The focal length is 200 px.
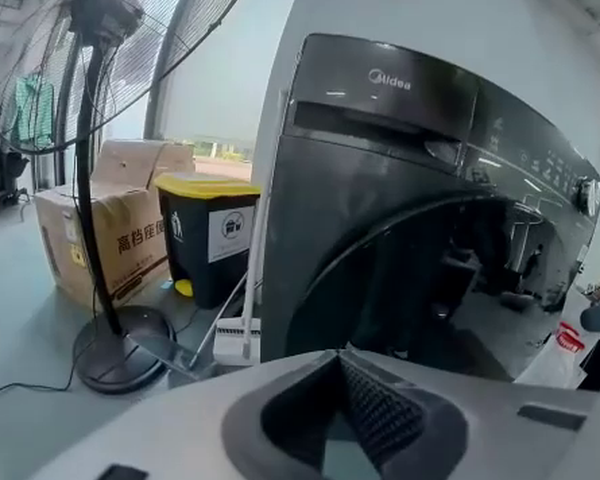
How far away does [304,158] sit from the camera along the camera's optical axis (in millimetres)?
221

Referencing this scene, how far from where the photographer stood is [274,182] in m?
0.238

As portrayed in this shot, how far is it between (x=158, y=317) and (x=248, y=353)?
0.431m

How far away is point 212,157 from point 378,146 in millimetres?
1345

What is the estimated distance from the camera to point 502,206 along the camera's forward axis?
17.5cm

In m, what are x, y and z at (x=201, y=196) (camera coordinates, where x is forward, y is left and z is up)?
(0.678, 0.338, 0.150)

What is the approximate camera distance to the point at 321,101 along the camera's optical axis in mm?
199

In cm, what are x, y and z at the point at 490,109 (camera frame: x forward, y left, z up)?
(14.9, -20.7, 15.7)

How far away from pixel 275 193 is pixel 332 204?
0.068 meters

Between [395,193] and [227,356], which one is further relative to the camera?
[227,356]

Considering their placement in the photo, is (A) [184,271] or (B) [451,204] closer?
(B) [451,204]

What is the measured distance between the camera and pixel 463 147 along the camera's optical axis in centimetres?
17.0

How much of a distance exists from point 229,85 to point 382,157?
1374mm

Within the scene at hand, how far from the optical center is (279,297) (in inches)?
11.05

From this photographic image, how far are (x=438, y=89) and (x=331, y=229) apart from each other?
203 millimetres

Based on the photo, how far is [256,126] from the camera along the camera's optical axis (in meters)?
1.153

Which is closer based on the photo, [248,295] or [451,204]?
[451,204]

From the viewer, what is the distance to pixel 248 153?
121.5 cm

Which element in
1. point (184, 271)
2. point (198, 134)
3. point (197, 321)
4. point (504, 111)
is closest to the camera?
point (504, 111)

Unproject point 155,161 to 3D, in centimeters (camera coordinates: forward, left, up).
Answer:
(87.5, 69.7, 37.7)

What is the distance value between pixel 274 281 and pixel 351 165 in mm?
177

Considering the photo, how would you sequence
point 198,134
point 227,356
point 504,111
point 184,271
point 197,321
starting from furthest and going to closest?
point 198,134, point 184,271, point 197,321, point 227,356, point 504,111

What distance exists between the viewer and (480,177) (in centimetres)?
17.2
